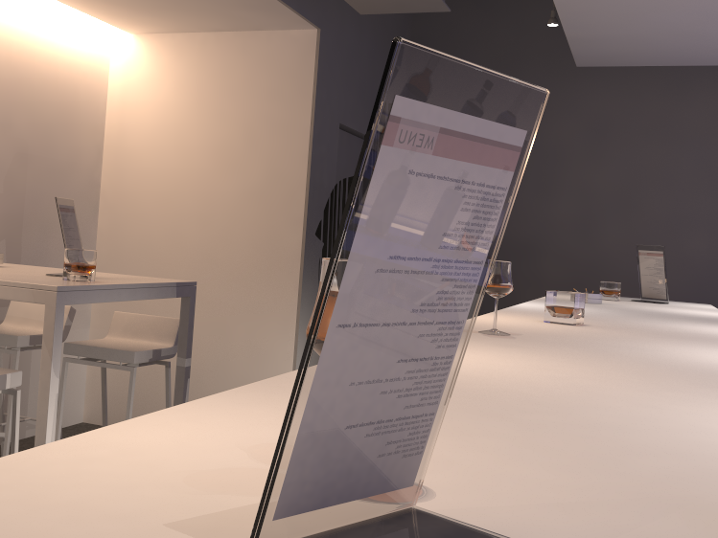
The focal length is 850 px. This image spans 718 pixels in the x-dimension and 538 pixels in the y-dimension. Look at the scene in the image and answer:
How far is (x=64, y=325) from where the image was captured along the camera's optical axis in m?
4.41

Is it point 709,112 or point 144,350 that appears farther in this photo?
point 709,112

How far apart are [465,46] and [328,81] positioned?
1975mm

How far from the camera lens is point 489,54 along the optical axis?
22.2 feet

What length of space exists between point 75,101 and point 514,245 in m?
3.45

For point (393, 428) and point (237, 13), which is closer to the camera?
point (393, 428)

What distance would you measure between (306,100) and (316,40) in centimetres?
37

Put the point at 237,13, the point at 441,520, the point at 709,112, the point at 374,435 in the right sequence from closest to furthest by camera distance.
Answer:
the point at 374,435 < the point at 441,520 < the point at 237,13 < the point at 709,112

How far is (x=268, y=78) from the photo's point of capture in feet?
17.0

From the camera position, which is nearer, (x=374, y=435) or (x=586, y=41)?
(x=374, y=435)

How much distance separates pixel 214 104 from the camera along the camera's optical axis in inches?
209

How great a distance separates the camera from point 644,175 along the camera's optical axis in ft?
21.0

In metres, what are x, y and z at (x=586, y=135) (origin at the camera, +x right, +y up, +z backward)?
(1.73, 1.02, -6.54)

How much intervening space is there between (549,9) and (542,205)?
1.53 metres

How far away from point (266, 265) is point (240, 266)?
0.18m

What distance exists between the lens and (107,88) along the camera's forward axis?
18.2 ft

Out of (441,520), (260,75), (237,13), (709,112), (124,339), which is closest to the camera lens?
(441,520)

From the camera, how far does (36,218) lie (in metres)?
5.01

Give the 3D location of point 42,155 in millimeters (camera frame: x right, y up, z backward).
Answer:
(-1905, 683, -5004)

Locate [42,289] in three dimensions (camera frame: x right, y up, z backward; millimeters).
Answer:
(-1124, -74, -2972)

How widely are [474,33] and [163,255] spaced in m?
3.15

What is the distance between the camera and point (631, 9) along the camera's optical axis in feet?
14.2

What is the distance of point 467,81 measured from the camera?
544mm
